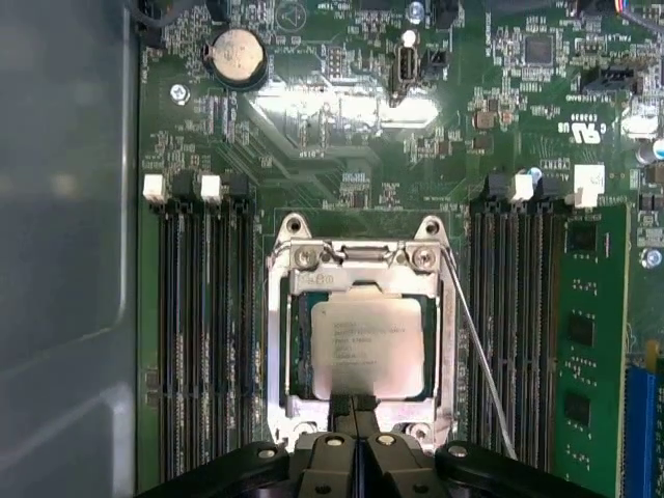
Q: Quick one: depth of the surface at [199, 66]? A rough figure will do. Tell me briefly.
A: 16 cm.
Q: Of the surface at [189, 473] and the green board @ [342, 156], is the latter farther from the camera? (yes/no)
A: yes
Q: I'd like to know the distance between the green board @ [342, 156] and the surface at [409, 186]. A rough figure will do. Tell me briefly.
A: Around 3 cm, point to point.
